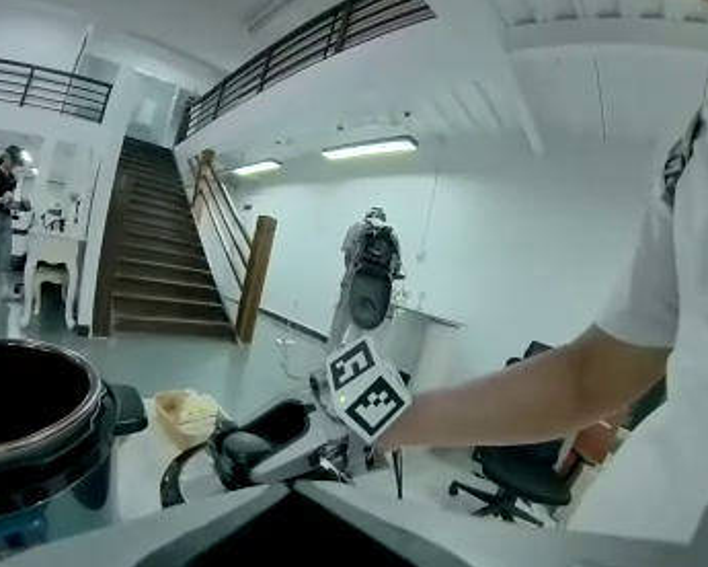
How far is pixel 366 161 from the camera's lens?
3.904m

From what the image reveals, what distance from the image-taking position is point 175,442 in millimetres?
450

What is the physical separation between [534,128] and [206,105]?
483.9 cm

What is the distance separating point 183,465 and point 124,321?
256.3cm

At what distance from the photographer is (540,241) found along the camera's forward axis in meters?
2.669

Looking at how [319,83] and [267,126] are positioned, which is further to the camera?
[267,126]

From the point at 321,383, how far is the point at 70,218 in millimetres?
3173

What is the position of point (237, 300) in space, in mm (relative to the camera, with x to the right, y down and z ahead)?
(-1231, 164, 3132)

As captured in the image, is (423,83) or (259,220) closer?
(423,83)

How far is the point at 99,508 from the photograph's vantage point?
0.506 ft

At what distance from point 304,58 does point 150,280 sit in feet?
9.452

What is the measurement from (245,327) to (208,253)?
1.379 metres

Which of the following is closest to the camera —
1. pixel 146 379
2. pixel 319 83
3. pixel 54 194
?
pixel 146 379

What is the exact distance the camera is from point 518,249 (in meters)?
2.776

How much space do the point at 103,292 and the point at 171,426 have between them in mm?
2141

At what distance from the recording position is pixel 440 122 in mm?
3073

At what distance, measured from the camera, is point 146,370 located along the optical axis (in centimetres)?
168.0

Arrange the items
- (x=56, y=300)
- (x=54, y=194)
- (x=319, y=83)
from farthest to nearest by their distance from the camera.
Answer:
(x=54, y=194) > (x=319, y=83) > (x=56, y=300)

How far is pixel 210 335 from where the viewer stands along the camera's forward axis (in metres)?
2.793

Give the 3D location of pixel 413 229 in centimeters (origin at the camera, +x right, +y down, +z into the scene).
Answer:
(63.5, -58.1, 340.4)

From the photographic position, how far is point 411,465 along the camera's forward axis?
202.9 centimetres

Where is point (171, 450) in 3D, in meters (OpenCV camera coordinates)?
(-0.316, 0.295, 0.432)

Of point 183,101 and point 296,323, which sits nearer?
point 296,323
